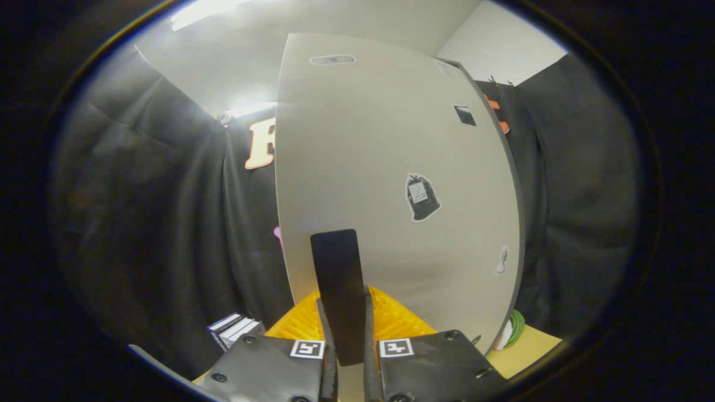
The nearer to the camera, of the spot at pixel (257, 316) and the spot at pixel (210, 87), is the spot at pixel (257, 316).
Between the spot at pixel (402, 342) and the spot at pixel (250, 170), the one lying at greater depth is the spot at pixel (250, 170).
The image puts the spot at pixel (186, 193) at a depth of 544 millimeters.
